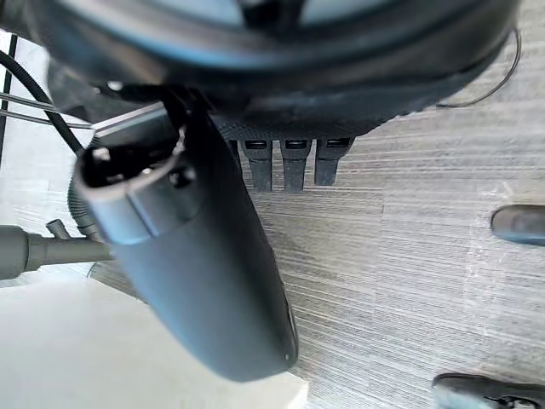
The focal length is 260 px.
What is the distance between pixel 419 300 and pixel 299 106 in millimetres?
586

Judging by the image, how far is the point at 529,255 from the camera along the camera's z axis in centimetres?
44.2

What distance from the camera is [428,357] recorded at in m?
0.51

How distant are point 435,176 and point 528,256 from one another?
0.672 ft

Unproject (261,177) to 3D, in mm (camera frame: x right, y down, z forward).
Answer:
(-11, -21, 168)

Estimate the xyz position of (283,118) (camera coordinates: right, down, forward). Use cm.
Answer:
(0.1, -2.3, 6.5)

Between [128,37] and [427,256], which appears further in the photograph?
[427,256]

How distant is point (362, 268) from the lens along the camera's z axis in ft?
1.92

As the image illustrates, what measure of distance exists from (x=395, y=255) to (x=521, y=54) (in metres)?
0.44

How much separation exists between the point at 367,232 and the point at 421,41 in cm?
57.5

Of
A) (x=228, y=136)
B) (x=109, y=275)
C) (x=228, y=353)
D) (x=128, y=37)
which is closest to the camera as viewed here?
(x=128, y=37)

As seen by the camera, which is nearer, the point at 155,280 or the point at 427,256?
the point at 155,280

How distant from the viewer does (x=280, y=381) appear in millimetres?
610

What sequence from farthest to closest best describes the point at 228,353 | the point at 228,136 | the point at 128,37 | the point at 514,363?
1. the point at 514,363
2. the point at 228,136
3. the point at 228,353
4. the point at 128,37

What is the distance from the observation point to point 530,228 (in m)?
0.43

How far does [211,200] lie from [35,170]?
1.90 m

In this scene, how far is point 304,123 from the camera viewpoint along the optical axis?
6.9cm

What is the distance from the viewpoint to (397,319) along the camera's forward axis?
545 millimetres

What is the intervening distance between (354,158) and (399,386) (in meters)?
0.50

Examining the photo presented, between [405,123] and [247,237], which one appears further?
[405,123]

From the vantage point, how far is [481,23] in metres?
0.04

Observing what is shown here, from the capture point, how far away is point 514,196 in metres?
0.46

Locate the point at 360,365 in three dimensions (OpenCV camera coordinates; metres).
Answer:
(0.186, 0.349, 0.578)
